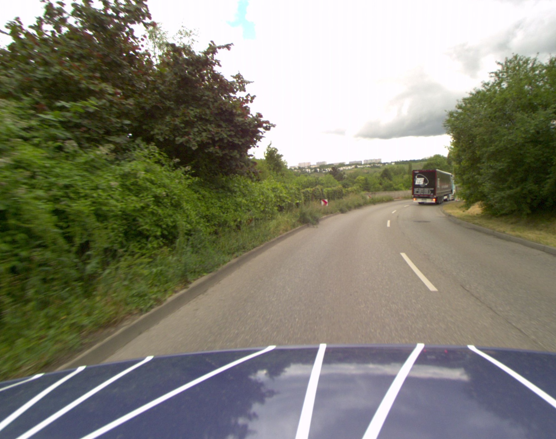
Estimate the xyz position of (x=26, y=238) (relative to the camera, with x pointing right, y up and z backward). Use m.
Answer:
(-2.30, -0.16, -3.16)

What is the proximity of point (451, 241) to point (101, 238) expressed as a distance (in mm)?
9659

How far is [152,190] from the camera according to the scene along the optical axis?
550 centimetres

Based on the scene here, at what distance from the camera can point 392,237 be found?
416 inches

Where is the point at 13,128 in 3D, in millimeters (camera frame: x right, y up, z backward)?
(-3494, 1256, -4471)

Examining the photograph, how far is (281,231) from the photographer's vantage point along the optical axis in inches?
419

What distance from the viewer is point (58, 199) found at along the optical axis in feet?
13.7

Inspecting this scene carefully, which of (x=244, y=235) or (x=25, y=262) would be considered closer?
(x=25, y=262)

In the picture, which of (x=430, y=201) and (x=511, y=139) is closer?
(x=511, y=139)

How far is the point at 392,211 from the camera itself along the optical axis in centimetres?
2339

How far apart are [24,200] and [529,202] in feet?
41.0

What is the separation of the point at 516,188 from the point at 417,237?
399 centimetres

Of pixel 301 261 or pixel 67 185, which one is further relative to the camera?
pixel 301 261

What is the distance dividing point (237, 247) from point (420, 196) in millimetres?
26677

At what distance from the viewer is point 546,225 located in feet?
29.3

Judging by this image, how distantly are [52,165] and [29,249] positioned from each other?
2.24 m

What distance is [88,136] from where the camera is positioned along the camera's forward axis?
5.25 metres

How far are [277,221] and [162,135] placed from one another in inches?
239

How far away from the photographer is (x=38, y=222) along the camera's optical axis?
11.0ft

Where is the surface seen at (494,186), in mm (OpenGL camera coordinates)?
(8118, 1217, -9534)

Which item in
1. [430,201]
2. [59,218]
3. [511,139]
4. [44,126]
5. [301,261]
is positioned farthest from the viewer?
[430,201]

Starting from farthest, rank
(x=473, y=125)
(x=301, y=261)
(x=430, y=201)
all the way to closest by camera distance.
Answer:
(x=430, y=201) → (x=473, y=125) → (x=301, y=261)

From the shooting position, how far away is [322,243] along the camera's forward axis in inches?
390
